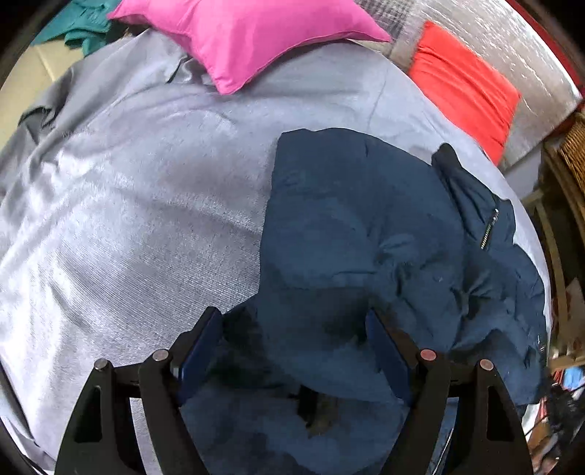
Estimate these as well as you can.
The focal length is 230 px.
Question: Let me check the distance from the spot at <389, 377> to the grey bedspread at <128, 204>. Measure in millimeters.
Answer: 195mm.

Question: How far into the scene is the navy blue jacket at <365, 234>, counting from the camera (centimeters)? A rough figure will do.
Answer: 14cm.

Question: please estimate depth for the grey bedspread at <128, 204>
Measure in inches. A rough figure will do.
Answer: 5in.

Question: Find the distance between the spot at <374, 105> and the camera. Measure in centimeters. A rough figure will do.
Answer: 28cm.

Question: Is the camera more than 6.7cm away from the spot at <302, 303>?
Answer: Yep.

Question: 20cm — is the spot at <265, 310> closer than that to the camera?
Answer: Yep.

